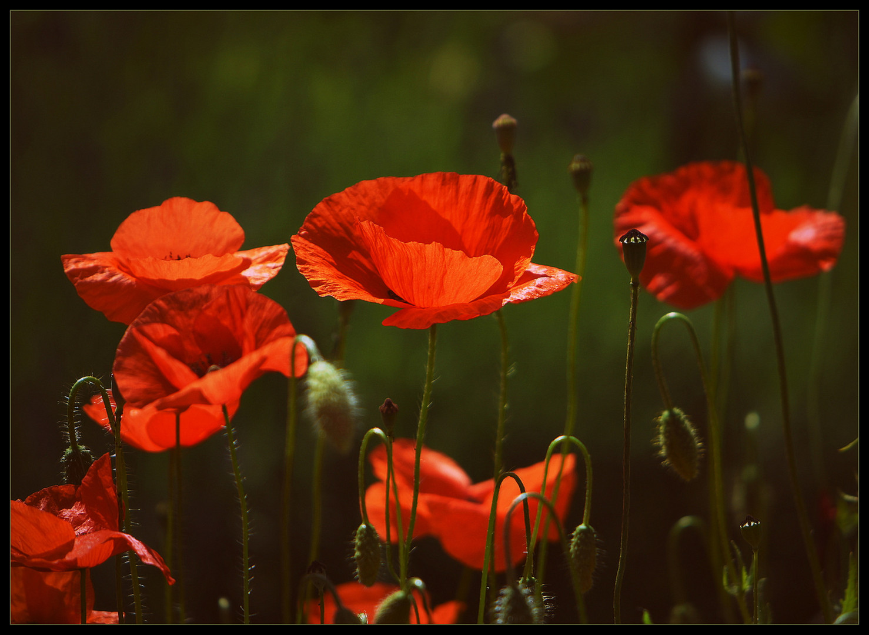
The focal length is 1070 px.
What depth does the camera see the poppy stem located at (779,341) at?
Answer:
around 27.6 centimeters
